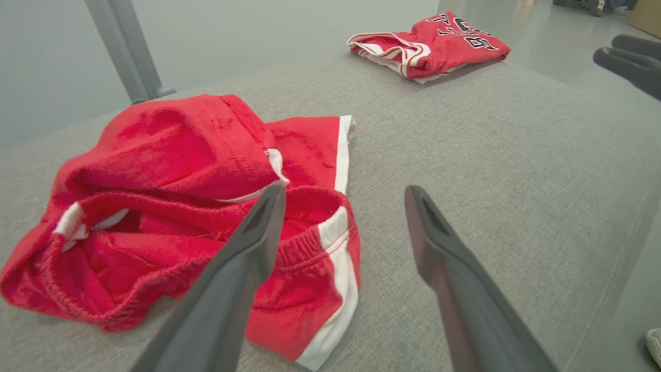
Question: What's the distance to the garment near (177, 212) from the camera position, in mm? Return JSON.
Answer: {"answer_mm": 179}

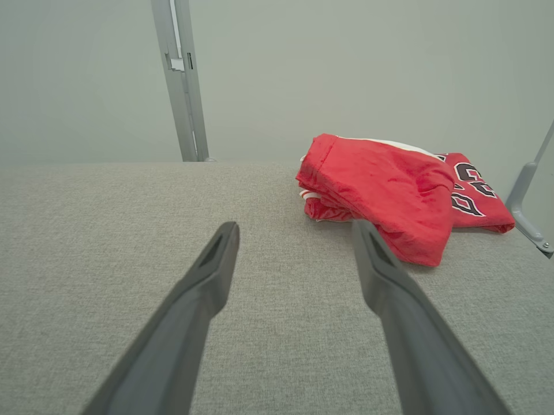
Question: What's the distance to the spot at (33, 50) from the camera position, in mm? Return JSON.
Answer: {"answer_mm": 584}

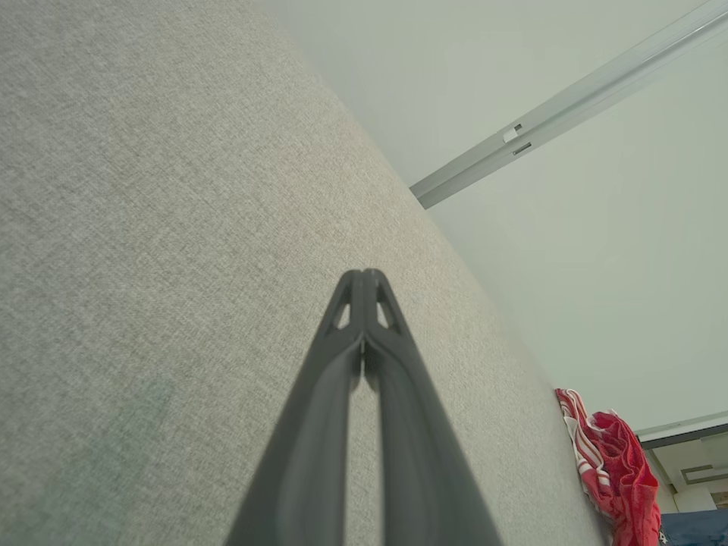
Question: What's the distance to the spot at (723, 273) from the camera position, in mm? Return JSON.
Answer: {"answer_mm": 741}

